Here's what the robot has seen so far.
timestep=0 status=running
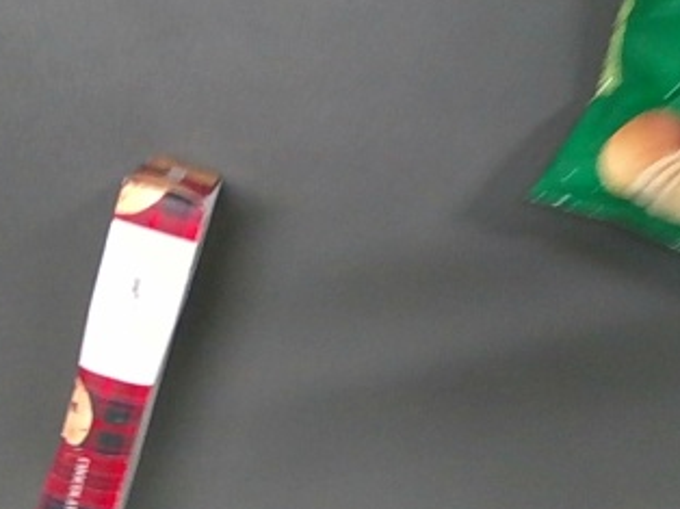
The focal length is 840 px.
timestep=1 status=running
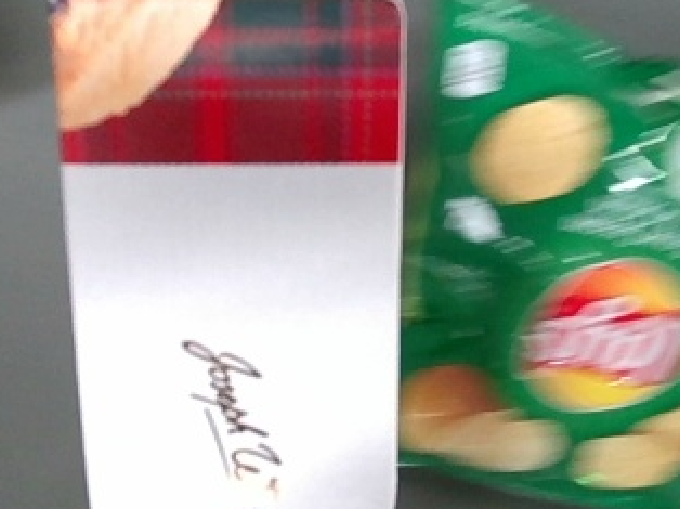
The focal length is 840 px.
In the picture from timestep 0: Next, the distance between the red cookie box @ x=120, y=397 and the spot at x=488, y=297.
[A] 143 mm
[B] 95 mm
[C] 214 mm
C
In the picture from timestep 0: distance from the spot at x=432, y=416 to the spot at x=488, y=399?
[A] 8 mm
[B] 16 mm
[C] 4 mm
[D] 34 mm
D
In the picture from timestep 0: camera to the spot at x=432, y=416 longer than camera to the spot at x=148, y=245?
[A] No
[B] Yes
B
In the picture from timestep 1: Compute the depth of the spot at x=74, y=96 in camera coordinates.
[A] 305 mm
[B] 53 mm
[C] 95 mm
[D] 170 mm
C
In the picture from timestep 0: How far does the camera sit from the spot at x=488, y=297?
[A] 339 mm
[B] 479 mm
B
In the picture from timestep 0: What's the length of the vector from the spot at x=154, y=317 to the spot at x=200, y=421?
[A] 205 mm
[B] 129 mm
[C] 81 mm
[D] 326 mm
B
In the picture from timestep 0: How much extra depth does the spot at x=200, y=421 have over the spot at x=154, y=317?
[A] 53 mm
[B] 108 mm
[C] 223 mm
B
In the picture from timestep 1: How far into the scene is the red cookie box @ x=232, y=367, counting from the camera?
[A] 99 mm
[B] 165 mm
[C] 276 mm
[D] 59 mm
A
